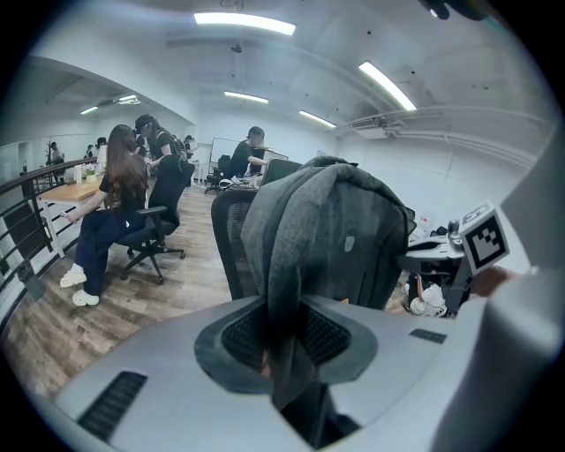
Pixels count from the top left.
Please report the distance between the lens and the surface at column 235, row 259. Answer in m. 0.36 m
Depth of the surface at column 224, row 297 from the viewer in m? 1.03 m
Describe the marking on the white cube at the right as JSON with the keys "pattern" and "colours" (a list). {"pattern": "square fiducial marker", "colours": ["black", "white"]}
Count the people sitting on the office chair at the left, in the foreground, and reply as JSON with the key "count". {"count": 1}
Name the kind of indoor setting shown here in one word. office
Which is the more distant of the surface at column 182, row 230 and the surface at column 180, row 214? The surface at column 180, row 214
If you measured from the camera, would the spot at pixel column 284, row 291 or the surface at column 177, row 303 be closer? The spot at pixel column 284, row 291
